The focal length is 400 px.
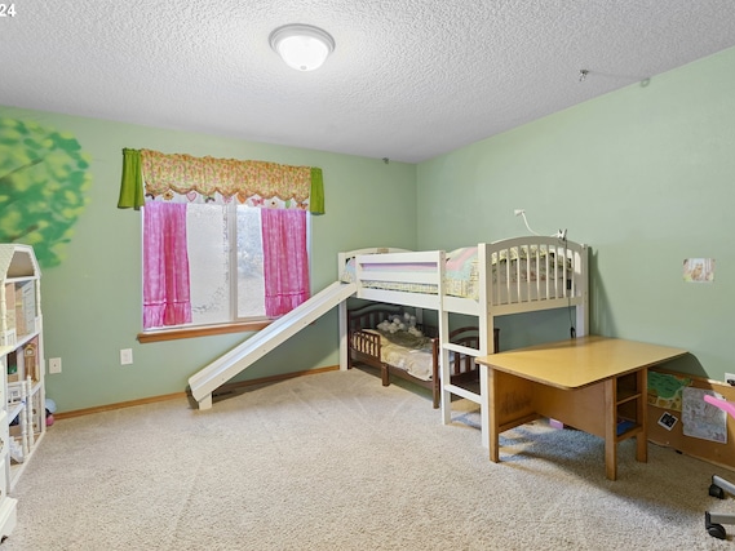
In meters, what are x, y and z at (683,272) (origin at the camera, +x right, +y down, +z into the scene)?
(1.87, -0.02, 2.32)

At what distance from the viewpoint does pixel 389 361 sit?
135 inches

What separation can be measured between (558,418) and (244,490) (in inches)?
69.2

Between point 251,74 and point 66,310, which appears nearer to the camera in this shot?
point 251,74

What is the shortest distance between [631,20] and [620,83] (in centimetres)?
75

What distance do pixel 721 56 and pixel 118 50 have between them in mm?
3209

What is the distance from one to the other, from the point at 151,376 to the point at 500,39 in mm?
3402

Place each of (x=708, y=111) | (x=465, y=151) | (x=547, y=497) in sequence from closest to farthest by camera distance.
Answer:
(x=547, y=497) < (x=708, y=111) < (x=465, y=151)

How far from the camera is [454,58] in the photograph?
2.17 metres

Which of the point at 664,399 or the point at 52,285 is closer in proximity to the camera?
the point at 664,399

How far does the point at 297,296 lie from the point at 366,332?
0.75 metres

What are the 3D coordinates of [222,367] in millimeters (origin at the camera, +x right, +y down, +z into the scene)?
(-1155, 732, 3166)

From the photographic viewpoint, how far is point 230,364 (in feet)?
10.3

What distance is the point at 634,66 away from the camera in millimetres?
2276

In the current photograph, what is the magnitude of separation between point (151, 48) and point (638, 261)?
309 centimetres

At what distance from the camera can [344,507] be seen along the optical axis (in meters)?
1.81

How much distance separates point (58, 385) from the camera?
295 cm

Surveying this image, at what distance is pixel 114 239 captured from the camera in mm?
3099

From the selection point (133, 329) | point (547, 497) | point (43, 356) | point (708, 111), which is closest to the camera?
point (547, 497)

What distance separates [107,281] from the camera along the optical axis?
10.1 feet

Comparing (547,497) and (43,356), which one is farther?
(43,356)

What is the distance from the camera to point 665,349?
7.70ft

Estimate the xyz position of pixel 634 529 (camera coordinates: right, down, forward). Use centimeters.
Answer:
(110, 105, 162)
